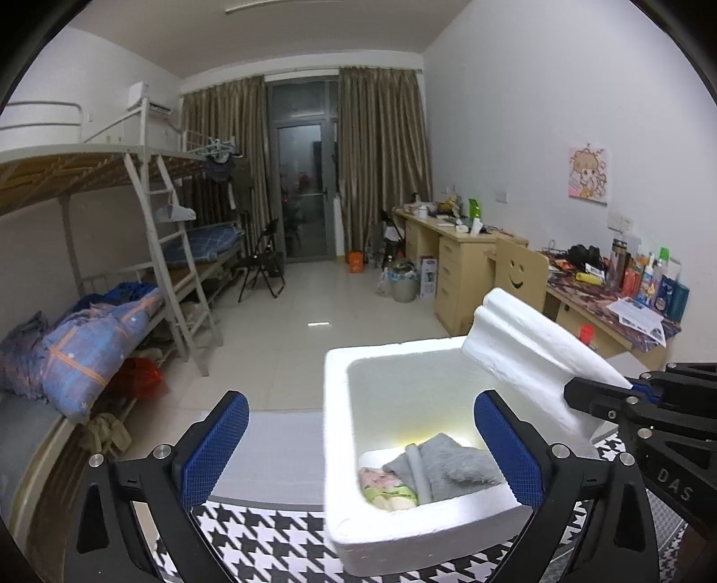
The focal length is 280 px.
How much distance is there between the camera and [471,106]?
6.378 ft

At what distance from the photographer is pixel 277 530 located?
0.22 meters

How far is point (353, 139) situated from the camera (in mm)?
3023

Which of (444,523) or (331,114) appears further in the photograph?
(331,114)

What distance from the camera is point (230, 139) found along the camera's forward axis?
2.75 metres

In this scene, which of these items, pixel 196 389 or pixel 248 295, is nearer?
pixel 196 389

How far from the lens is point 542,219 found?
1464mm

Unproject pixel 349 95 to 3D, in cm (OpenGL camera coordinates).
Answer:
(-14.2, 277.8, -274.6)

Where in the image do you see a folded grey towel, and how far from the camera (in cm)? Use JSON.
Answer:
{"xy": [453, 462], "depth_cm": 20.2}

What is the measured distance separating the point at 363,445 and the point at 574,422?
0.22 meters

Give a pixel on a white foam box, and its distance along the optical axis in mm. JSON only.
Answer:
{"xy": [336, 404], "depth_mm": 188}

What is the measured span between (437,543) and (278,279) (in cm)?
325.4

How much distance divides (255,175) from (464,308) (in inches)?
116.73

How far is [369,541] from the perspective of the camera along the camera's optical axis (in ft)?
0.32

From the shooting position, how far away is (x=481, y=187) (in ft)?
7.13

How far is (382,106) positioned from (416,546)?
154.21 inches

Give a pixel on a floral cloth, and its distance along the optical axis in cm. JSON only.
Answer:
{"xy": [386, 485], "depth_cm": 22.0}

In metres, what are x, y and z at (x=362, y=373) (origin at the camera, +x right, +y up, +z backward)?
(0.002, -0.054, -0.240)

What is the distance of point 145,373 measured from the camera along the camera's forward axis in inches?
47.81

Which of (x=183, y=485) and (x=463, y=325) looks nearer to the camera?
(x=183, y=485)
